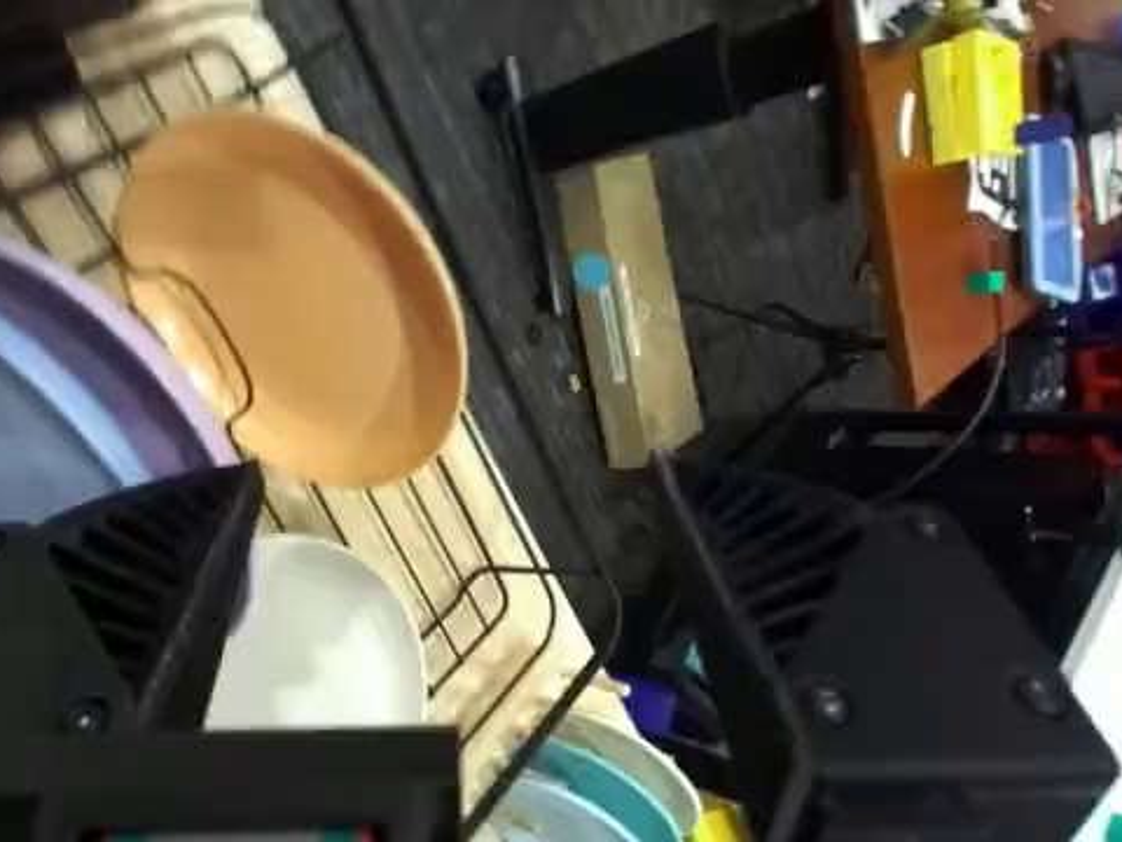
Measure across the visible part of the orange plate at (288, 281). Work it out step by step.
Physical size ≈ 16.7 cm
Edges: (177, 127), (424, 459)
Apparent size = √((424 - 177)² + (459 - 127)²) = 414 px
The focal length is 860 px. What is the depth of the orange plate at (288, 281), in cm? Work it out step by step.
Depth = focal length · physical size / apparent size = 860 · 16.7 / 414 = 34.7 cm
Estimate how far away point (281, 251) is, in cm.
36.3
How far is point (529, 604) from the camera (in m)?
0.58
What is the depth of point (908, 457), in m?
2.22
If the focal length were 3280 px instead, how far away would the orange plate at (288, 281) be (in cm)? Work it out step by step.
Depth = focal length · physical size / apparent size = 3280 · 16.7 / 414 = 132.3 cm
